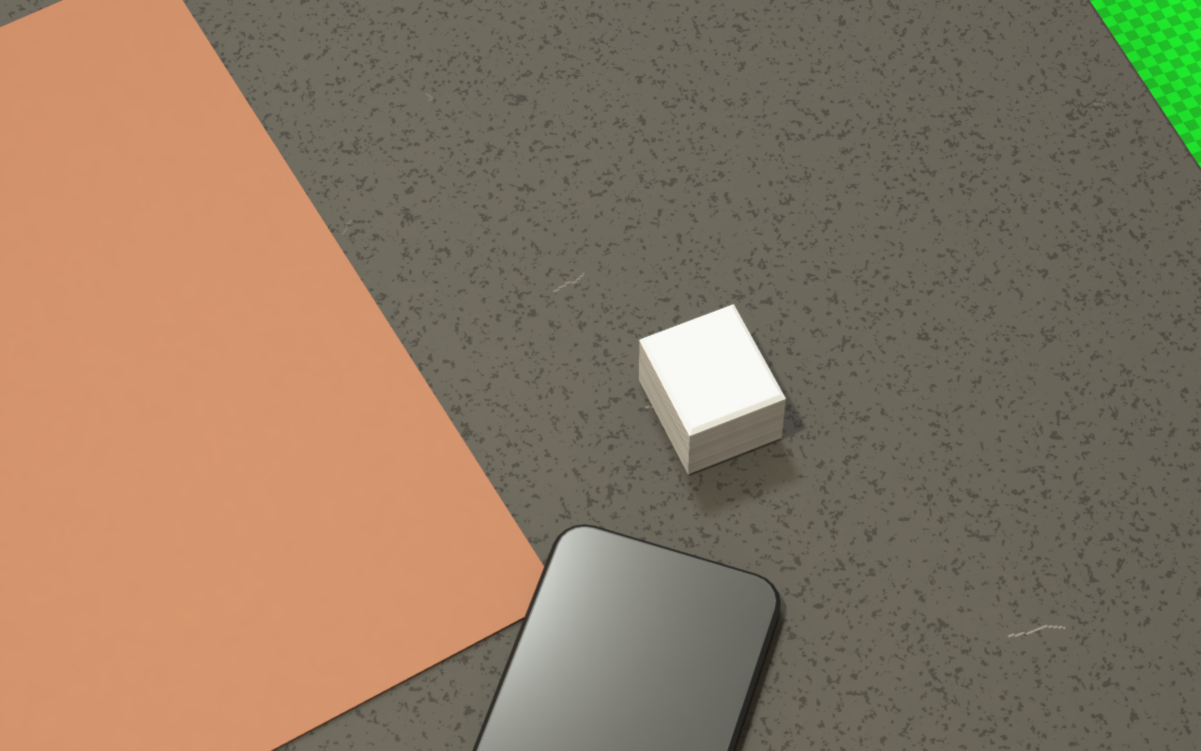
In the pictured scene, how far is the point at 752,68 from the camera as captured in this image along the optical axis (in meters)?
0.84

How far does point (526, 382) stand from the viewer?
0.77 metres

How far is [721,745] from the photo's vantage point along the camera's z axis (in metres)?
0.70

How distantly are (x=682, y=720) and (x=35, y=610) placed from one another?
0.19 meters

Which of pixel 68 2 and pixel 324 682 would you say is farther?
pixel 68 2

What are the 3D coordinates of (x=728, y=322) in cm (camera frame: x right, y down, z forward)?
(3.9, -1.6, 75.3)

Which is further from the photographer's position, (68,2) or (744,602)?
(68,2)

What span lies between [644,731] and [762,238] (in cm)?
17.8

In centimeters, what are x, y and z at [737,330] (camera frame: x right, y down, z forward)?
(4.1, -1.3, 75.2)

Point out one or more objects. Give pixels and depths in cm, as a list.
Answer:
- block (711, 389): 74.1 cm

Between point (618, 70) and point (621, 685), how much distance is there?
0.746ft

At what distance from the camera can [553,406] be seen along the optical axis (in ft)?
2.52

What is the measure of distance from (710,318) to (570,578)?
91 millimetres

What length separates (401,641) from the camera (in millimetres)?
727

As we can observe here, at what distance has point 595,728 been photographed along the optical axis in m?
0.70

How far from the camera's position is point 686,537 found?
2.446 ft

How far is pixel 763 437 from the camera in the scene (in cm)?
75.6

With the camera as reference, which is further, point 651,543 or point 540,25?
point 540,25
